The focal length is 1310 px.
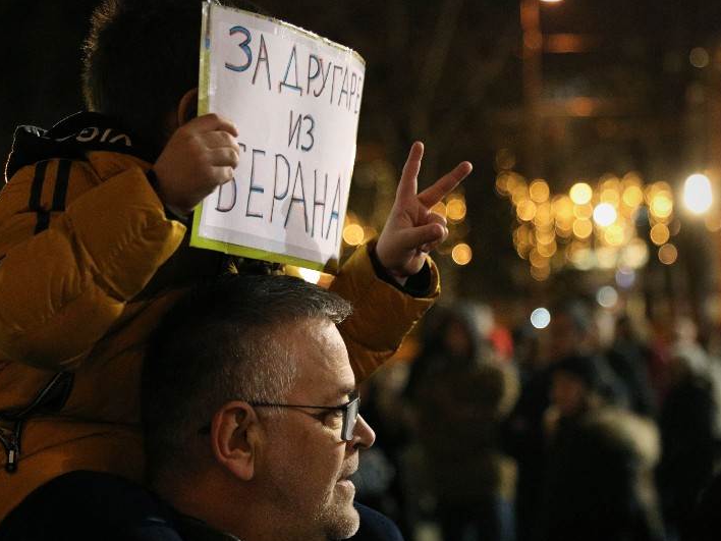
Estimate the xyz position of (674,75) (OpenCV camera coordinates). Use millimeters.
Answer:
(6133, -3803, 25860)

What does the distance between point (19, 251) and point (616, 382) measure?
7983 millimetres

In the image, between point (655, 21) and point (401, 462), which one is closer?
point (401, 462)

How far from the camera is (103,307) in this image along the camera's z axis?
2287mm

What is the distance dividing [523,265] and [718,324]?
10210 mm

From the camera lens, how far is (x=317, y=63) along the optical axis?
9.18ft

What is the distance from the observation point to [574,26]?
20.6m

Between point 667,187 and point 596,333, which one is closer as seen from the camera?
point 596,333

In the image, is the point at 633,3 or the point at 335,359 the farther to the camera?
the point at 633,3

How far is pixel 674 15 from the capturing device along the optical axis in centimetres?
2029

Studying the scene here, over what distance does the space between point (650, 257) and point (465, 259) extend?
5138 mm

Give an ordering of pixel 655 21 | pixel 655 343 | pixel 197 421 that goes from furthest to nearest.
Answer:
pixel 655 21 > pixel 655 343 > pixel 197 421

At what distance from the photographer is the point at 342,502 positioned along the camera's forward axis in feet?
7.63

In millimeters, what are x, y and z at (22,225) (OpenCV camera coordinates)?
(-633, -84, 2421)

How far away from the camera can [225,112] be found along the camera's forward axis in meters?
2.58

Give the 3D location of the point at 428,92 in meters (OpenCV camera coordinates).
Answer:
(1.16, -3.06, 22.52)

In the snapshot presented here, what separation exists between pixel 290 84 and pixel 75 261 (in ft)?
2.24

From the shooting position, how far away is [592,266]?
44.8 metres

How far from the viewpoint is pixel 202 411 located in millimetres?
2282

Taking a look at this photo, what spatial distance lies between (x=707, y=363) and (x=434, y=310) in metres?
4.76

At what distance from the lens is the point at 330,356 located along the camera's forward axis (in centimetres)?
238

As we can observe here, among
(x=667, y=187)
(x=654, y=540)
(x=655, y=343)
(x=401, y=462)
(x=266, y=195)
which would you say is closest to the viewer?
(x=266, y=195)

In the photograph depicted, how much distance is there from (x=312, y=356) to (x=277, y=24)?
0.73 m
